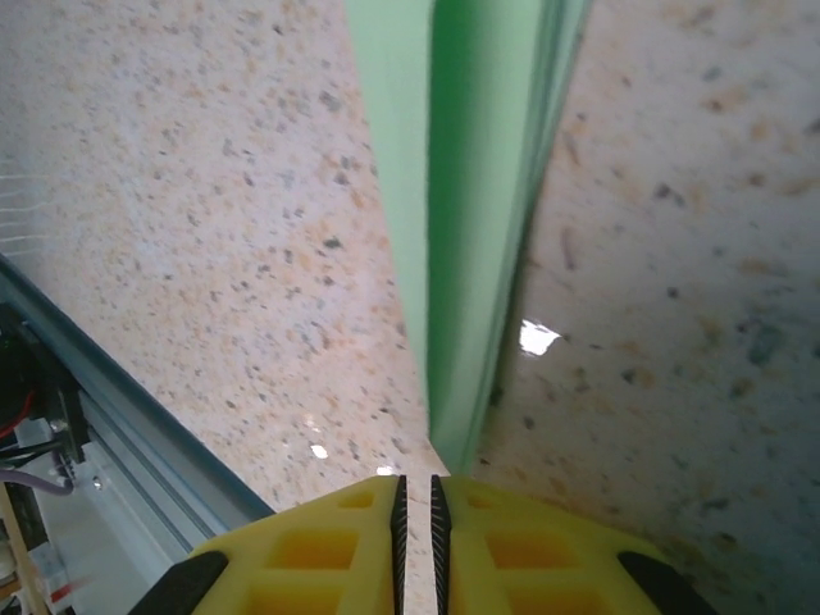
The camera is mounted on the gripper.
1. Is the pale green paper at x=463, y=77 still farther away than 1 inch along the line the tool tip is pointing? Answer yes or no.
No.
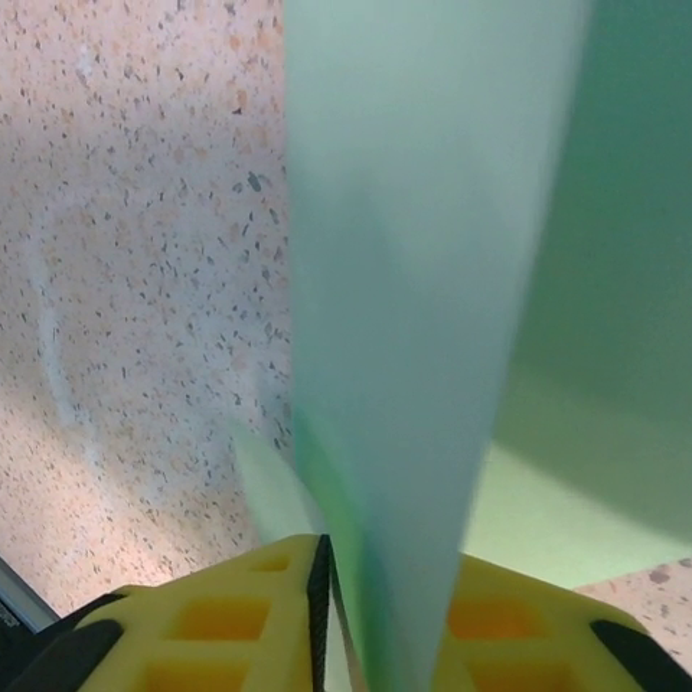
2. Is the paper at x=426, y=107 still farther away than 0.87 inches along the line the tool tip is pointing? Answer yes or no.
Yes.
